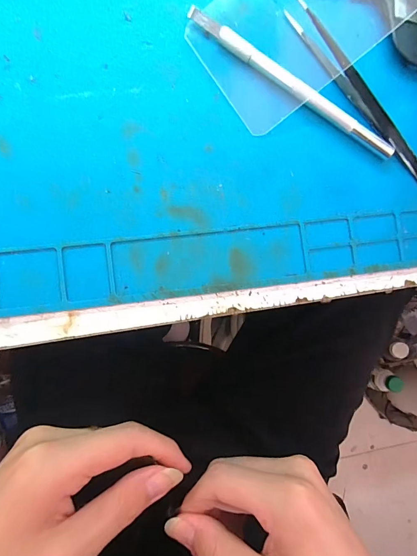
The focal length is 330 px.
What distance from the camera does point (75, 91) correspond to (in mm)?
179

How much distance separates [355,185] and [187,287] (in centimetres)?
11.0

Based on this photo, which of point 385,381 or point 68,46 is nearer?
point 68,46

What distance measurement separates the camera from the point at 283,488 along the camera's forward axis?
0.168 m

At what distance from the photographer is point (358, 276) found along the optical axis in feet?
0.583

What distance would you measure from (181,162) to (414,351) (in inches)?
35.54

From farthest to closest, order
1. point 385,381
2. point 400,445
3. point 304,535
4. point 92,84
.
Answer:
point 400,445
point 385,381
point 92,84
point 304,535

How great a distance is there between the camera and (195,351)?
1.494 ft

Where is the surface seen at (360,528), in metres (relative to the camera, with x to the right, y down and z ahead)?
(0.472, 0.777, 0.944)

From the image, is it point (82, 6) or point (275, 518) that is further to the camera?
point (82, 6)

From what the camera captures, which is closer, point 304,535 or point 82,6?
point 304,535

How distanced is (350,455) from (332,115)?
3.582 feet

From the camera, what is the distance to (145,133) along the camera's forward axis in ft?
0.588

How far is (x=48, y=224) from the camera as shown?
0.172 m

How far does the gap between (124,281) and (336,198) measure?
0.404ft

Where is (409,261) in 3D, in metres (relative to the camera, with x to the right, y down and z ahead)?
(0.114, -0.009, 0.180)

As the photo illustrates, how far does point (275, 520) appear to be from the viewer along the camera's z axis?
16.2 cm

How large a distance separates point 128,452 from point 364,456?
1.077m

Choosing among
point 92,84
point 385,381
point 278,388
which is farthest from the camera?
point 385,381

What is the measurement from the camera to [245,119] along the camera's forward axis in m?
0.183

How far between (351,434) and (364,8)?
1.088 metres

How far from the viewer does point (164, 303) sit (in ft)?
0.560

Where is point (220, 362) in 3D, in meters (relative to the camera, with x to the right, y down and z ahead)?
(0.017, 0.119, 0.452)
